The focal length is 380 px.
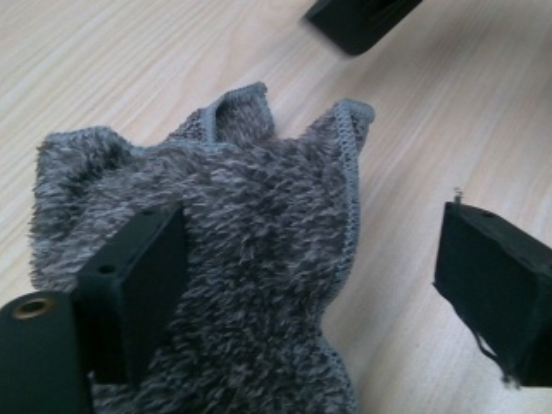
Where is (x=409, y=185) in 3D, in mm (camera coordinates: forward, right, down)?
(164, 59, -10)

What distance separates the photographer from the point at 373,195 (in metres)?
0.164

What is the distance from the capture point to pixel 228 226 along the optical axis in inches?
3.73

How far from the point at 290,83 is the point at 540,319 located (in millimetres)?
168

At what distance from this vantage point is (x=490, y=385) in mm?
123

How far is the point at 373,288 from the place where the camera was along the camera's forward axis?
5.67 inches

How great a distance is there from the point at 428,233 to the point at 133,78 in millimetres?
185

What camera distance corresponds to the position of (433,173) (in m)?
0.165

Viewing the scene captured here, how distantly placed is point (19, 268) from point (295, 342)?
142 mm

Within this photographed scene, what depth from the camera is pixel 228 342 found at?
0.093 meters

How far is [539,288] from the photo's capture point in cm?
6.5

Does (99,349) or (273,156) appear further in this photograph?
(273,156)

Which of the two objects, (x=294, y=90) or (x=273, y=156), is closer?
(x=273, y=156)

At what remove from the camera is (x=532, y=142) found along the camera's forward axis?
0.166 meters

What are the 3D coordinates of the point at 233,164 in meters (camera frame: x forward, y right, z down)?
(0.099, -0.011, -0.011)

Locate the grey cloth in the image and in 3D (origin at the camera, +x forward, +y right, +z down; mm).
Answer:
(261, 259), at (102, -4, 14)

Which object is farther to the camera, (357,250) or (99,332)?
(357,250)

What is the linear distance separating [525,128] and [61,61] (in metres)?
0.269
